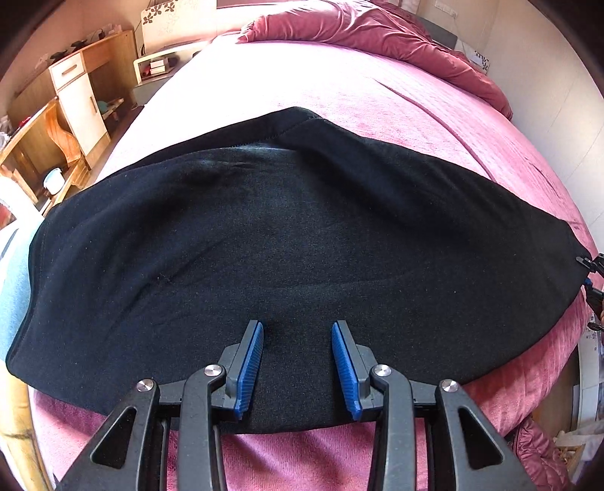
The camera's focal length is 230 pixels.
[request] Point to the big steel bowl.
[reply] There isn't a big steel bowl in this view.
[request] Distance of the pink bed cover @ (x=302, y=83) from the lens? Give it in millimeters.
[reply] Its depth is about 306 mm.
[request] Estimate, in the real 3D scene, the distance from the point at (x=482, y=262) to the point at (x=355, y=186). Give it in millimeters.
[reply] Around 124 mm, point to point.
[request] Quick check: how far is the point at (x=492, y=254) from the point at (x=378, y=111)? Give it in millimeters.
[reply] Looks like 255 mm.
